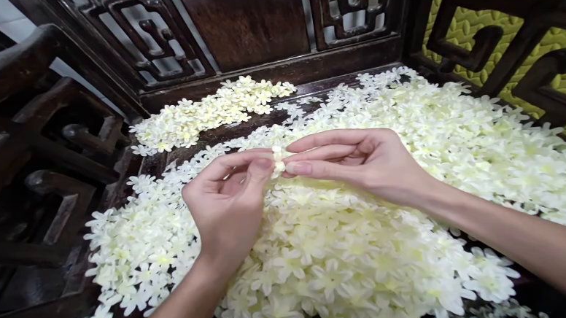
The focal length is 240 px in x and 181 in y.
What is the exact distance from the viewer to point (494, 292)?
7.48 inches

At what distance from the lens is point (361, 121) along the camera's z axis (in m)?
0.337

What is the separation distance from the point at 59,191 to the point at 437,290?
1.348ft

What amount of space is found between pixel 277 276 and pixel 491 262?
0.193 m

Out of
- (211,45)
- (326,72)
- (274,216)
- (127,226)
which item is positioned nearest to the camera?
(274,216)

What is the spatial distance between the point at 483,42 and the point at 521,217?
0.982 ft

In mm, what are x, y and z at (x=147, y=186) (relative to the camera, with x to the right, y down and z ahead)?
(-207, 55, 370)

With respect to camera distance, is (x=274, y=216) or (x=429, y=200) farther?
(x=274, y=216)

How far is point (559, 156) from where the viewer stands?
24.1 centimetres

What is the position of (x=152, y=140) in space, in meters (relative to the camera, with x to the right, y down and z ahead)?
(-0.231, -0.045, 0.430)

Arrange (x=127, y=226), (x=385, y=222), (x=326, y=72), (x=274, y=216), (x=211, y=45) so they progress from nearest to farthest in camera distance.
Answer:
(x=385, y=222), (x=274, y=216), (x=127, y=226), (x=211, y=45), (x=326, y=72)

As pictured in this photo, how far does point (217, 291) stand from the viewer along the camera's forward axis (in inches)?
7.80

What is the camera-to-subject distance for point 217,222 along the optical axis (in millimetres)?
189

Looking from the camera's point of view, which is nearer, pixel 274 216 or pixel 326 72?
pixel 274 216

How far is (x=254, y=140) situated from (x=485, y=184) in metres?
0.308

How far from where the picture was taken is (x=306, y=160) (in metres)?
0.194

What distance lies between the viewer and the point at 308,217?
0.223 meters

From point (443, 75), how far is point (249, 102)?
35.0cm

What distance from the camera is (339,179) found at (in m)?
0.186

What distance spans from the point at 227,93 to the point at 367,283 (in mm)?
430

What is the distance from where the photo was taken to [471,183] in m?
0.246

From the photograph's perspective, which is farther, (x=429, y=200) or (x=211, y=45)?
(x=211, y=45)

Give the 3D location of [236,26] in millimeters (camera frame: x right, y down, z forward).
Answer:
(-74, -284, 382)
